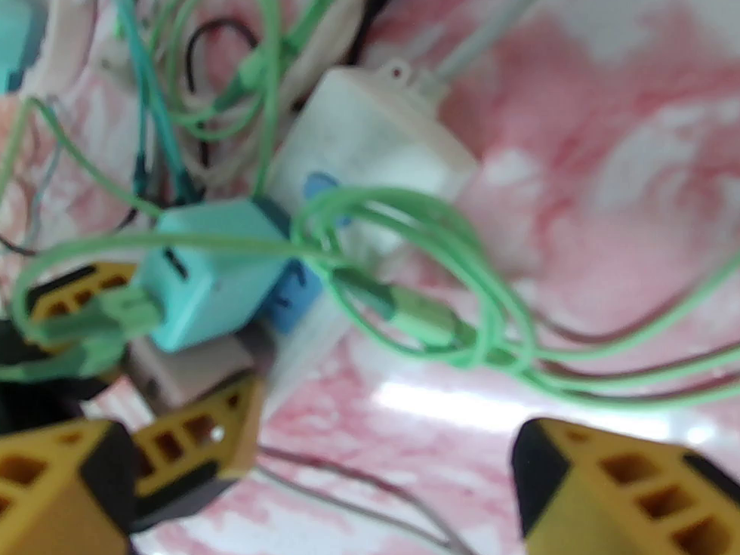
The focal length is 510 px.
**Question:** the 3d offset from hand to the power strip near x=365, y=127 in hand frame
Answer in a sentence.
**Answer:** Head 1.0 cm right, 3.9 cm up and 8.2 cm forward.

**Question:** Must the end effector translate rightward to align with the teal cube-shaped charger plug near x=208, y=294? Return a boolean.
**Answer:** false

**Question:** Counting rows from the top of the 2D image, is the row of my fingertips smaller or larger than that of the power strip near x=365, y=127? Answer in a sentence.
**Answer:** The row number is larger for the fingertips.

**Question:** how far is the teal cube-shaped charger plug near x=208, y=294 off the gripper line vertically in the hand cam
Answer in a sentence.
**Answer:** Move 0.6 cm up.

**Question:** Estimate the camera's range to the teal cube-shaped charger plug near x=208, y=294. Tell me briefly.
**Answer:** Somewhere near 12.8 cm.

